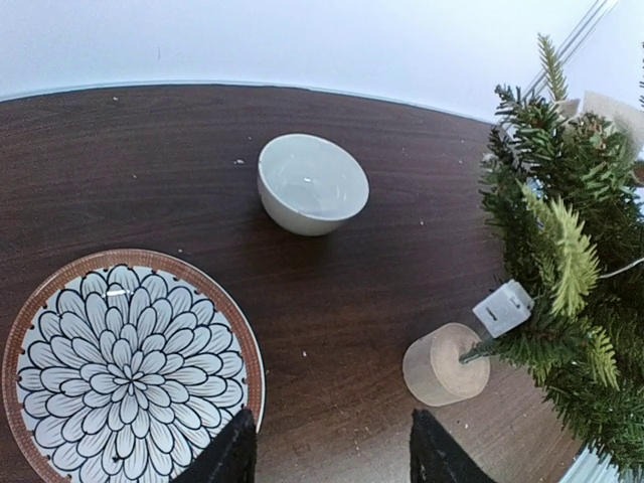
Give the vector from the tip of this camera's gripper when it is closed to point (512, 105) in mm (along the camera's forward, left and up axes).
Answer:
(73, -105, 139)

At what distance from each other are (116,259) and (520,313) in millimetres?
281

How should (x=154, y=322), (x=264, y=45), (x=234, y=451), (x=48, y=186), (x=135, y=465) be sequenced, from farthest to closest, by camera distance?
1. (x=264, y=45)
2. (x=48, y=186)
3. (x=154, y=322)
4. (x=135, y=465)
5. (x=234, y=451)

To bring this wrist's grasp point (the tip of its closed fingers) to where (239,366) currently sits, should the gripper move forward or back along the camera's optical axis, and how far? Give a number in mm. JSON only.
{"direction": "forward", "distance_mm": 152}

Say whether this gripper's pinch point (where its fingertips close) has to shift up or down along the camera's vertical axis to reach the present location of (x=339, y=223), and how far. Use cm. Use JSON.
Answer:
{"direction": "up", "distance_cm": 7.9}

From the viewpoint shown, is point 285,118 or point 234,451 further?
point 285,118

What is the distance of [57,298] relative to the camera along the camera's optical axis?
20.8cm

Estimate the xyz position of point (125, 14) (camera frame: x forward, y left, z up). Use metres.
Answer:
(0.322, 0.279, 0.322)

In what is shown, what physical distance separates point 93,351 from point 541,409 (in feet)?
1.672

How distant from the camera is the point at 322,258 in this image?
0.359 meters

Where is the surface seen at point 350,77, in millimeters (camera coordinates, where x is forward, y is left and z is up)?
(573, -36, 323)

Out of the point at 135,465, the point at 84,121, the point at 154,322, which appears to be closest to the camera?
the point at 135,465

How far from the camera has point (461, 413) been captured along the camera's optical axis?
0.319 meters

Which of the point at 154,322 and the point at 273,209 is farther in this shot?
the point at 273,209

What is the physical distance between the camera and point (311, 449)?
252mm

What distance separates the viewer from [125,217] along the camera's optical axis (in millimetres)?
295

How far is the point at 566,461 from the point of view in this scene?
0.328 metres

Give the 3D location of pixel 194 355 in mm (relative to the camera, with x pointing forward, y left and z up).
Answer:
(250, 110, -84)

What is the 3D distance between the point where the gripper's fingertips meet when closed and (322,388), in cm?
20.3

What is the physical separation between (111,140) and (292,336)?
313mm

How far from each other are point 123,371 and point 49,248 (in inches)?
5.77

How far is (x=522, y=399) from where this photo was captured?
0.356 meters

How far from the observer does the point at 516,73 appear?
27.05 inches

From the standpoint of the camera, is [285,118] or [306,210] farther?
[285,118]

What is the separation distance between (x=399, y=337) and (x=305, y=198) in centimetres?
18.3

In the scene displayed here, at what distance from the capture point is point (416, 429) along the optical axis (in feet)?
0.284

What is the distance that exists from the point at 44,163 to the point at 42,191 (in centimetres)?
4.5
